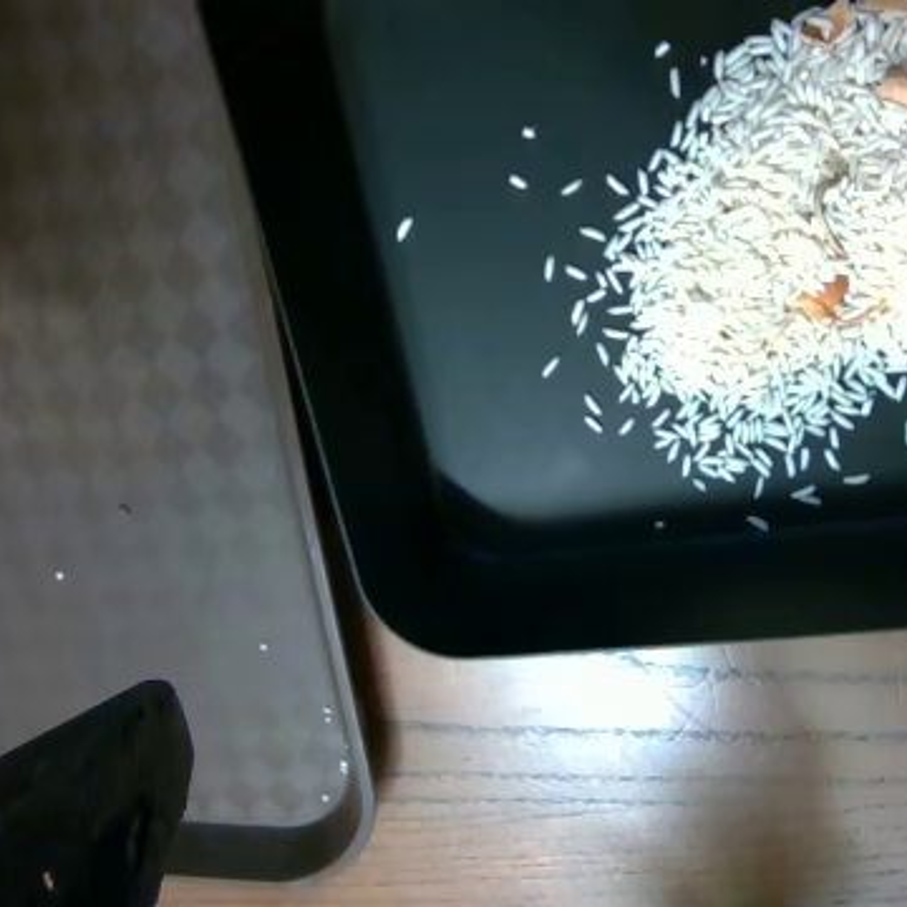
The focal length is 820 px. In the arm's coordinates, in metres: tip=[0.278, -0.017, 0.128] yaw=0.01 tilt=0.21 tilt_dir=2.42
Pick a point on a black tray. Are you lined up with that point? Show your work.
Black tray: at (500, 505)
Where the gripper would land: (657, 436)
Offset right in the picture ≈ -0.046 m
Offset up in the picture ≈ -0.024 m
Picture right, in the arm's axes = (cos(yaw), sin(yaw)) = (cos(0.01), sin(0.01)) = (1.000, 0.010)
Picture up, in the arm's axes = (-sin(yaw), cos(yaw)) = (-0.010, 1.000)
Move = offset right × picture right + offset up × picture up = -0.046 × (1.000, 0.010) + (-0.024) × (-0.010, 1.000) = (-0.046, -0.024) m
New position = tip + move = (0.278, -0.017) + (-0.046, -0.024) = (0.232, -0.041) m
Distance to move = √((-0.046)² + (-0.024)²) = 0.052 m
Lined up (within 0.02 m)? 0.052 ≥ 0.02, so no
